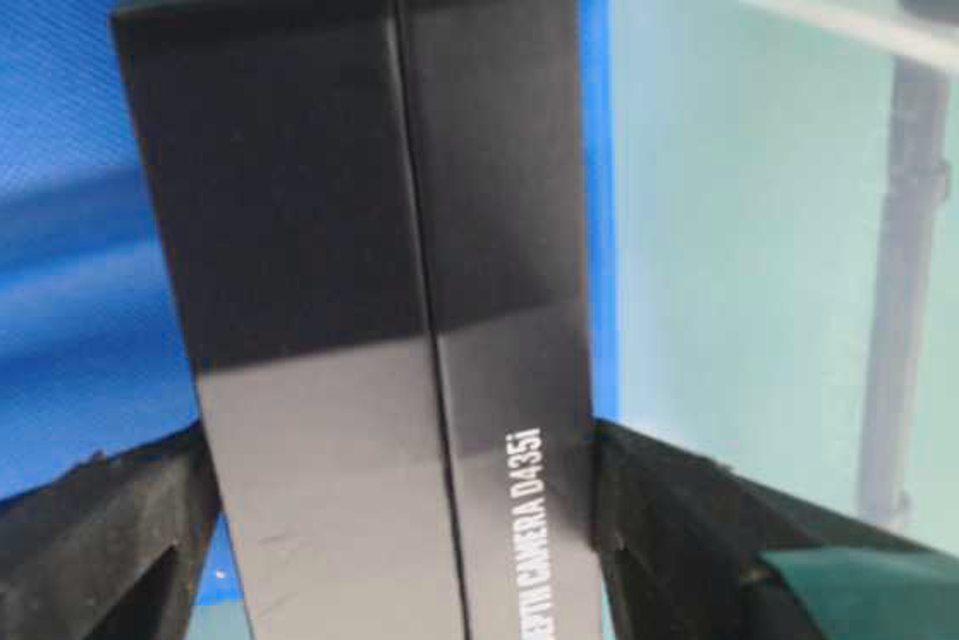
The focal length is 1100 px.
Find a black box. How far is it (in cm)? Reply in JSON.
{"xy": [365, 162], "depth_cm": 12.9}
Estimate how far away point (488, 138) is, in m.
0.13
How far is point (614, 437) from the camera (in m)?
0.15
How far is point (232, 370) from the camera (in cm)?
14.0
